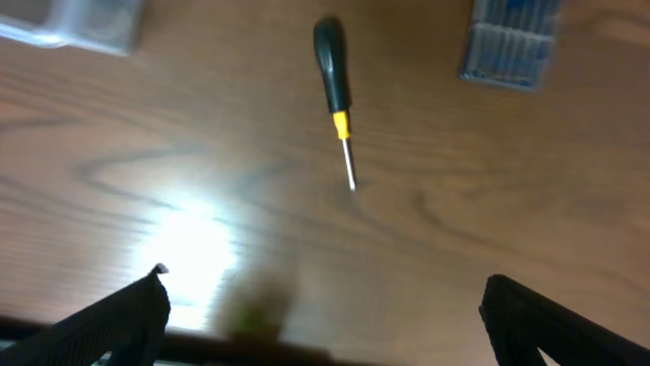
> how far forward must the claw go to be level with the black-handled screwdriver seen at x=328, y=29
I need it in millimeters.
around 232mm
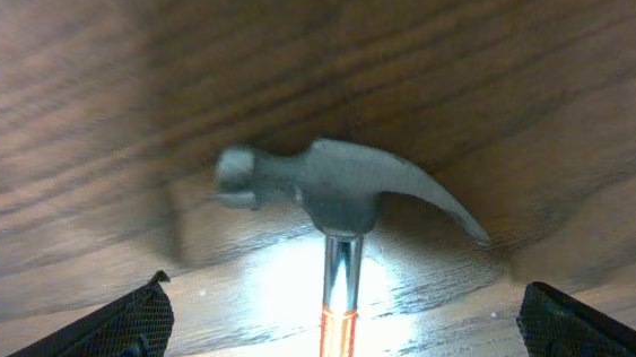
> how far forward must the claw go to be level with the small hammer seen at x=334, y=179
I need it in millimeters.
around 14mm
